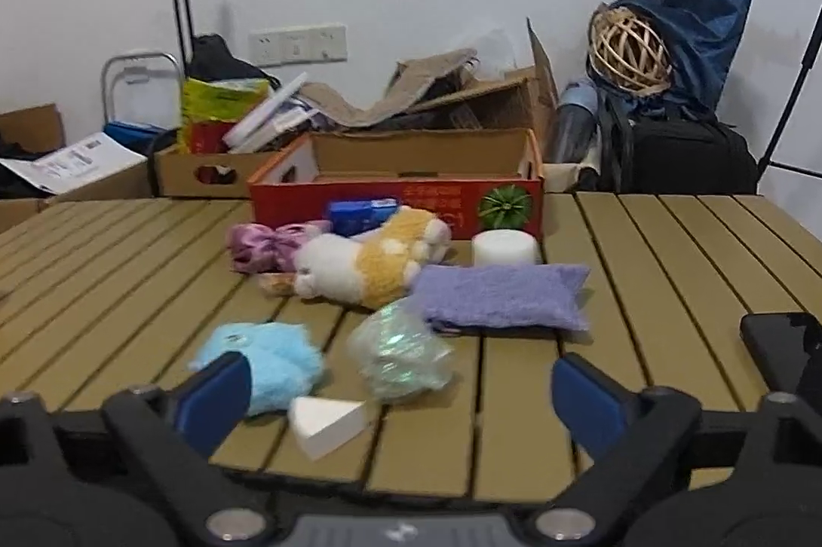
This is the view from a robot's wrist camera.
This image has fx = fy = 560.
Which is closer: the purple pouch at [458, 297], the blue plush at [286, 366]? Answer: The blue plush.
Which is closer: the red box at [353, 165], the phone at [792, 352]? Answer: The phone.
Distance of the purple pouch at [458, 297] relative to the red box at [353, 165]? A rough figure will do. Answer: Around 42 centimeters.
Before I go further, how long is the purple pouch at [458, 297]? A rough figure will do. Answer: Around 13 centimeters.
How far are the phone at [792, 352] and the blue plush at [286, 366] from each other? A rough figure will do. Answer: Around 36 centimeters.
